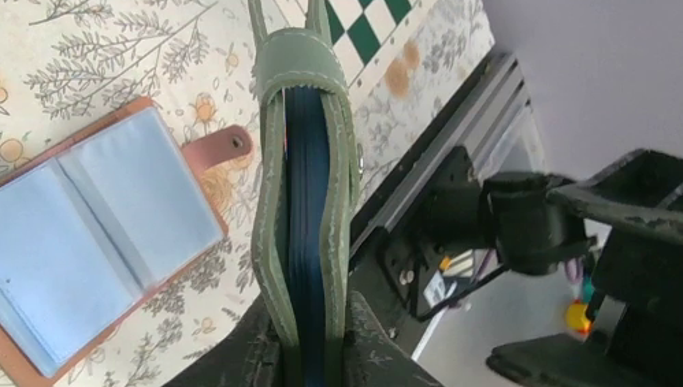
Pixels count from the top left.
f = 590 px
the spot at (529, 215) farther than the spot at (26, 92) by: 0.182 meters
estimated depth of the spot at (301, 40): 0.126 meters
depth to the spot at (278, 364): 0.098 meters
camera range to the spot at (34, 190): 0.301 meters
